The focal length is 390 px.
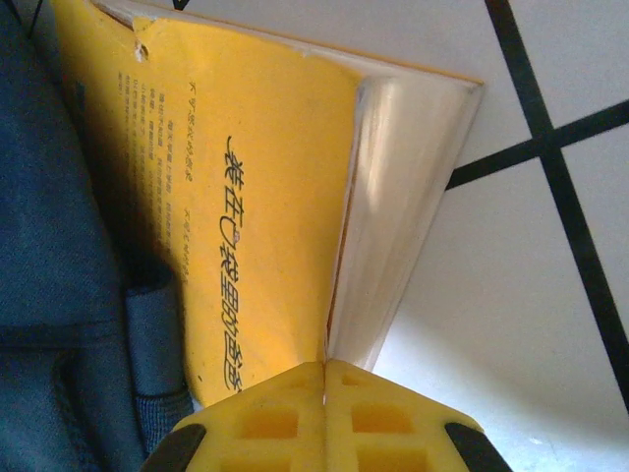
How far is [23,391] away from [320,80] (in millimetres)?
136

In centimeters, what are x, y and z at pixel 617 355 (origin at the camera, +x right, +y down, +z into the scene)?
(5.8, 2.2, 7.3)

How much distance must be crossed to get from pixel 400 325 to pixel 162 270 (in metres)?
0.096

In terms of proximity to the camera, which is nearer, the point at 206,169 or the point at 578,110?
the point at 578,110

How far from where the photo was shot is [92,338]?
5.39 inches

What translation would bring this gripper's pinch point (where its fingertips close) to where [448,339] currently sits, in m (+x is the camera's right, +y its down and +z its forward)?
(0.031, -0.010, 0.003)

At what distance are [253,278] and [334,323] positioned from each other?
0.030 m

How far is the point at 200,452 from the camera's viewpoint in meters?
0.056

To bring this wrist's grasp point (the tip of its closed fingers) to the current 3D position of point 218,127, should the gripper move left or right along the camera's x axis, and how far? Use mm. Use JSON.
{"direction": "left", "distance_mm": 30}

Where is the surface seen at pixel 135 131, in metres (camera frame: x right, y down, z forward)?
(-0.069, -0.042, 0.148)

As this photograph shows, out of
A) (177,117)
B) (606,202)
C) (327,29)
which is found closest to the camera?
(606,202)

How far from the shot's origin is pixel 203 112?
0.382 ft

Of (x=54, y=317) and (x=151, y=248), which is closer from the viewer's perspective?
(x=54, y=317)

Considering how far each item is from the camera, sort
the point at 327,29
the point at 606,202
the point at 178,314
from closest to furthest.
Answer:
the point at 606,202
the point at 327,29
the point at 178,314

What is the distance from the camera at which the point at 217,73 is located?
10.8 cm

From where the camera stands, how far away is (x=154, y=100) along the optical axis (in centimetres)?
13.4

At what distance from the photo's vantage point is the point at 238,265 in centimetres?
11.8

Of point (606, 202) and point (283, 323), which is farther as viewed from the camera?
point (283, 323)

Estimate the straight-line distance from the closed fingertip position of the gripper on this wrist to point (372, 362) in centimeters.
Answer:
2.2

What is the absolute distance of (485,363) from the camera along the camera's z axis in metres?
0.091

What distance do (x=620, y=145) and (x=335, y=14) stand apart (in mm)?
74

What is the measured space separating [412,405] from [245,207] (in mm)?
68

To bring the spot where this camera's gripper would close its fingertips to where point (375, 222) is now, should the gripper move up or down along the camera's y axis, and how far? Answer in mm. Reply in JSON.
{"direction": "up", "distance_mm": 38}

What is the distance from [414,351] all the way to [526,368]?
0.027 meters

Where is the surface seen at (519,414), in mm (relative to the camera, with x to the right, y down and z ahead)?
(47, 40, 87)

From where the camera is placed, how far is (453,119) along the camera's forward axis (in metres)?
0.083

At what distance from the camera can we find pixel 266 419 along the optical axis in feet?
0.234
